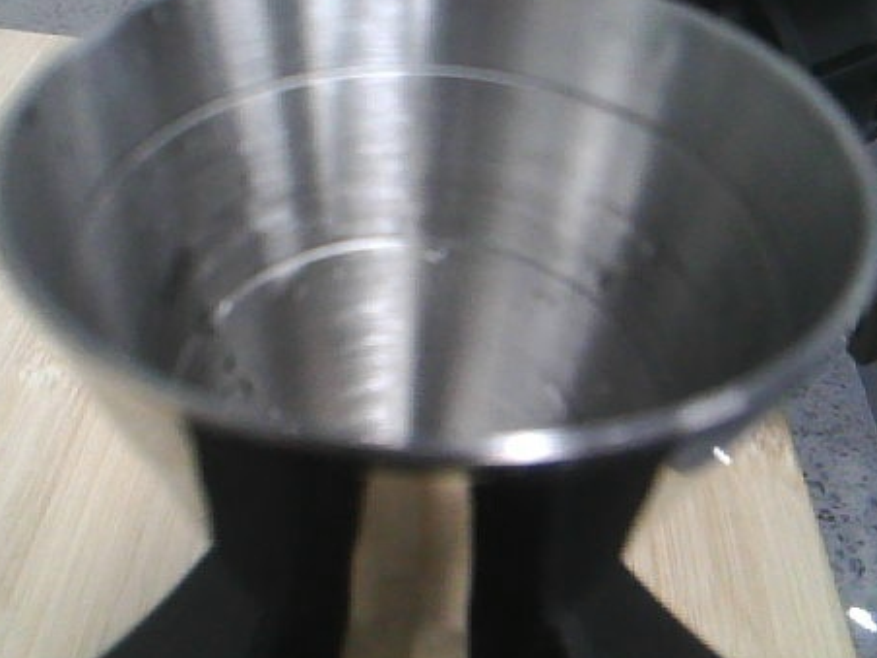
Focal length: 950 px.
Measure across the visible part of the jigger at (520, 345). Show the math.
Physical span ≈ 4.8 cm
Opposite edges: (67, 348), (837, 344)
Span in pixels = √((837 - 67)² + (348 - 344)²) = 770 px
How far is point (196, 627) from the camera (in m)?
0.075
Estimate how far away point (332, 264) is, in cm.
11.2
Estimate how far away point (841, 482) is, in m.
0.236
